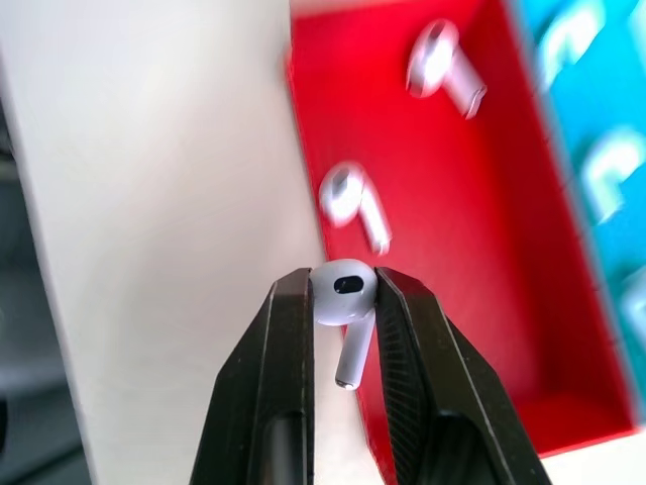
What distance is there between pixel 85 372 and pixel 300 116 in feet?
0.428

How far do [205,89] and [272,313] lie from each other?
0.131 m

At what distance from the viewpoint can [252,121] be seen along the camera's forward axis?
0.169 m

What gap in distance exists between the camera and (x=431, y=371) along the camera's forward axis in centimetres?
6.2

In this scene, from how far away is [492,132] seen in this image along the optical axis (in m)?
0.164

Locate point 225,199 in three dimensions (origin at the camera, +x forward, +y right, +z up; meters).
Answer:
(0.164, -0.038, 0.017)

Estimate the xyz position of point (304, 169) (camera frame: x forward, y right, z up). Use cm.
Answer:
(16.8, -0.6, 3.0)

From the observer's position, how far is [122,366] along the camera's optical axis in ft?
0.490

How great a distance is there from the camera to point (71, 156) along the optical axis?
16.1cm

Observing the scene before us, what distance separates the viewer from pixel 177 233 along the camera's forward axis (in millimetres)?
160

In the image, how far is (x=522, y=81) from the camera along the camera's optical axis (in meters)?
0.144

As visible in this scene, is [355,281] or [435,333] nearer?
[435,333]

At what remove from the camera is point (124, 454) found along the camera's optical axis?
0.472ft

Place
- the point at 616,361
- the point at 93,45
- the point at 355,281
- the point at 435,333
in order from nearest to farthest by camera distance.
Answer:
1. the point at 435,333
2. the point at 355,281
3. the point at 616,361
4. the point at 93,45

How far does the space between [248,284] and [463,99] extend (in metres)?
0.119

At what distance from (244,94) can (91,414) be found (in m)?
0.139

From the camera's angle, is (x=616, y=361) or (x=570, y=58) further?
(x=570, y=58)

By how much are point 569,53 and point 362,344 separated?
0.164 m

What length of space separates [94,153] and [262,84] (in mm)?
76

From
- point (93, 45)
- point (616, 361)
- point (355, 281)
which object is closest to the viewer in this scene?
point (355, 281)

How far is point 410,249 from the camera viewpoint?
164 mm

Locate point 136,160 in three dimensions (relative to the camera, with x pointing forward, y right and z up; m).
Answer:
(0.163, -0.075, 0.034)
